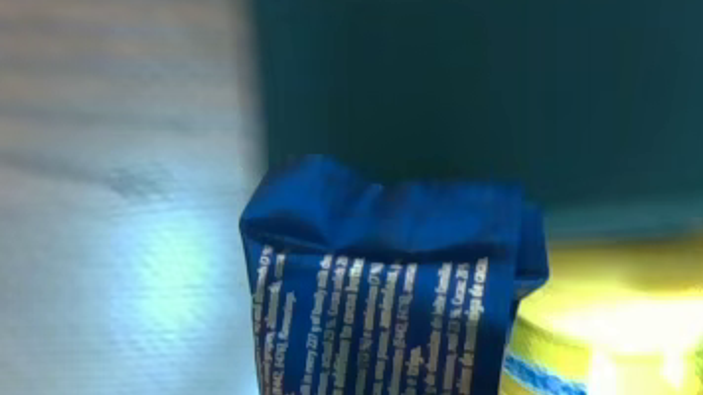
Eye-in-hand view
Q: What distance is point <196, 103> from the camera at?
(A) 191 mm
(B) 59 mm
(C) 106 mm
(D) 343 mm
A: A
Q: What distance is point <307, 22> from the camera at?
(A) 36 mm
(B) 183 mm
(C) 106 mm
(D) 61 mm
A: B
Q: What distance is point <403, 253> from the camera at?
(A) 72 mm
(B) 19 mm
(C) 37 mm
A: A
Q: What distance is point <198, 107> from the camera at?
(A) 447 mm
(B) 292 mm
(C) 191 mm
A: C
